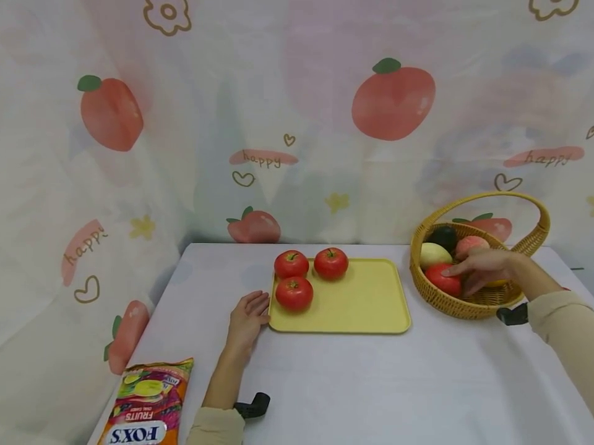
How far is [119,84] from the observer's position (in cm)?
59.7

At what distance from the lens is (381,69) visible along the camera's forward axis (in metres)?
0.515

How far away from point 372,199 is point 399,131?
0.191m

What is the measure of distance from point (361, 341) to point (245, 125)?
1.795 feet

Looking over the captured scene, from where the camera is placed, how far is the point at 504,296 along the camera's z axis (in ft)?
2.188

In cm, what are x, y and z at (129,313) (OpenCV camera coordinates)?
(-34.6, 21.0, 61.9)

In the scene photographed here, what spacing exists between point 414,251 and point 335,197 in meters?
0.224

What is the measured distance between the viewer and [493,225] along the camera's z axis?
754mm

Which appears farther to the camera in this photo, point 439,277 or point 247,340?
point 439,277

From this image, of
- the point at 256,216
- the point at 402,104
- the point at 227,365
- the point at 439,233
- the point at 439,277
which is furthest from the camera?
the point at 256,216

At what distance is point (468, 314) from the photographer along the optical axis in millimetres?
619

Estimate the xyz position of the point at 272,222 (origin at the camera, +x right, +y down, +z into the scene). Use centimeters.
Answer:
(-7.0, 0.0, 83.2)

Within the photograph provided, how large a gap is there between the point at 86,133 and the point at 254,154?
312mm

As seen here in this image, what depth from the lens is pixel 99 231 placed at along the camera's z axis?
0.528 meters

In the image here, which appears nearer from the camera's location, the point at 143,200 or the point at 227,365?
the point at 227,365

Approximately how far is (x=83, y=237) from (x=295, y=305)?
0.407 metres

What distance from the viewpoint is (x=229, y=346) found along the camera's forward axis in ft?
1.744

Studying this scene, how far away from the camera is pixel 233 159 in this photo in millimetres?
688

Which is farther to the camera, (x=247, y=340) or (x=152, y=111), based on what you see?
(x=152, y=111)

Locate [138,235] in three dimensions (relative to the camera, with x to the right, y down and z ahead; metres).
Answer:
(-0.362, 0.034, 0.681)

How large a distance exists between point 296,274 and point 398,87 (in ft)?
1.571

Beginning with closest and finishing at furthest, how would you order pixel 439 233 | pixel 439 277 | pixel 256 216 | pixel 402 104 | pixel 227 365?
pixel 227 365 → pixel 402 104 → pixel 439 277 → pixel 439 233 → pixel 256 216

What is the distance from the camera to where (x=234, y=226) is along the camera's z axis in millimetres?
828
